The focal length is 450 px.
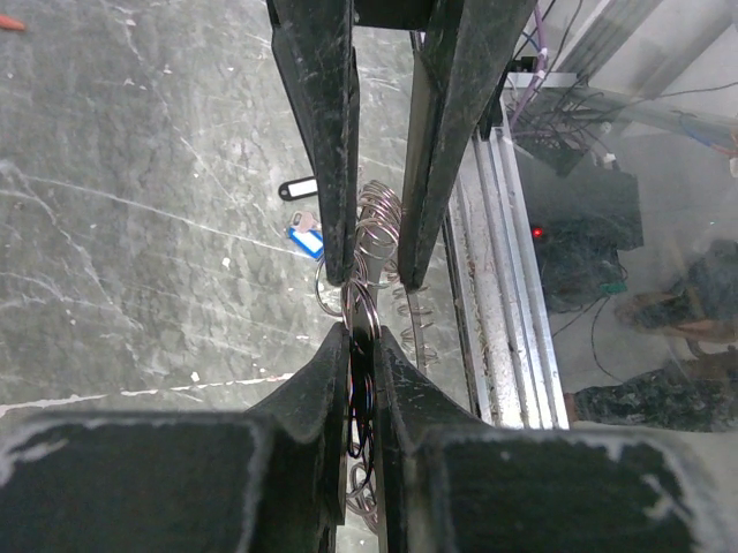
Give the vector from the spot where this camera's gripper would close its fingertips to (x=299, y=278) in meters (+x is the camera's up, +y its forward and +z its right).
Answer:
(0.020, 0.298, -0.069)

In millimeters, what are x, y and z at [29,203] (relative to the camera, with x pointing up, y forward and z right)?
(73, 430, -326)

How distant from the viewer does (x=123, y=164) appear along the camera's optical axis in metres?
0.453

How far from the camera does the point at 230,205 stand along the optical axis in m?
0.456

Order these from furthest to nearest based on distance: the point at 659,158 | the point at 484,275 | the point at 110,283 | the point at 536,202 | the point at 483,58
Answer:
the point at 659,158
the point at 536,202
the point at 484,275
the point at 110,283
the point at 483,58

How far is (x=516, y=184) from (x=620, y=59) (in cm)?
68.8

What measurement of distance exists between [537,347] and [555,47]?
2.373 feet

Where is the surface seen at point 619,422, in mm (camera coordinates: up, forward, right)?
(-149, 466, 262)

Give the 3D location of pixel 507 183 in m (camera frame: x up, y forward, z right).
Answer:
(0.108, 0.510, 0.158)

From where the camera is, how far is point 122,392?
39.8 cm

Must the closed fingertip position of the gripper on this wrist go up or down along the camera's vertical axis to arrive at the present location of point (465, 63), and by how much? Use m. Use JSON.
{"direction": "up", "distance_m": 0.060}

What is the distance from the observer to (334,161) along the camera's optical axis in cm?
9.5

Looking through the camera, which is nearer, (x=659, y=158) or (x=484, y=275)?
(x=484, y=275)

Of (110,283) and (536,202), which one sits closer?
(110,283)

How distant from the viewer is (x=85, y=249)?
1.398ft

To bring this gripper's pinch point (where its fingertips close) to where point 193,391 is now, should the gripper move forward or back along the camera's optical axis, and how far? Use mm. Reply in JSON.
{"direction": "forward", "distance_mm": 258}

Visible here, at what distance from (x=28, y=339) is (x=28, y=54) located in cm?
30.3

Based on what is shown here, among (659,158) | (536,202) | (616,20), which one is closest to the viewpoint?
(536,202)

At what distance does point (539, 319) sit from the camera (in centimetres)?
47.2

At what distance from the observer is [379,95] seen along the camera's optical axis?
0.516 m

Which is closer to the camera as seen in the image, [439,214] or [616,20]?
[439,214]

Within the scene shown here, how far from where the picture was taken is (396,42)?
538 mm

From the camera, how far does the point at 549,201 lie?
0.525 metres

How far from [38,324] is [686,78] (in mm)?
1006

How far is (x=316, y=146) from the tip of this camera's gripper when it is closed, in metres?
0.073

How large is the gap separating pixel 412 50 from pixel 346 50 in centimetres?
51.5

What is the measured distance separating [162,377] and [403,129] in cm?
35.7
